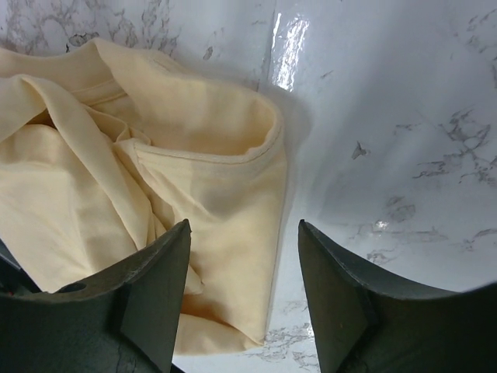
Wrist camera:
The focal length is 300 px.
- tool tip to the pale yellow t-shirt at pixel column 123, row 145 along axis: 43 millimeters
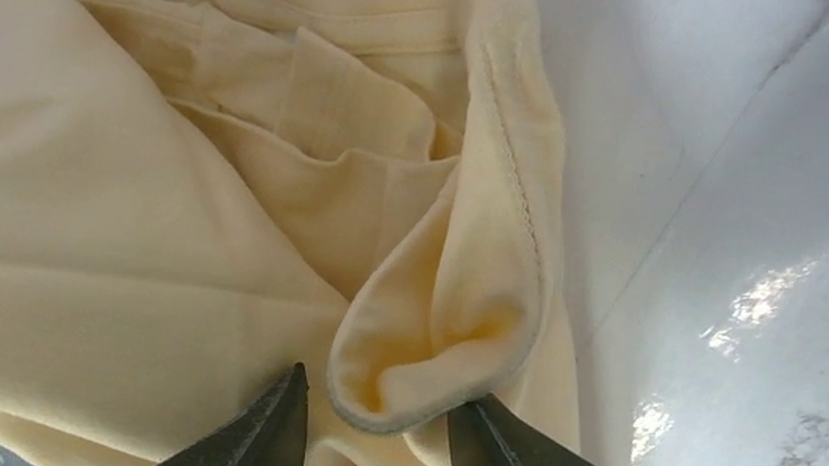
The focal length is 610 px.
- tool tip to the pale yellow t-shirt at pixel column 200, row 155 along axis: 52 millimeters
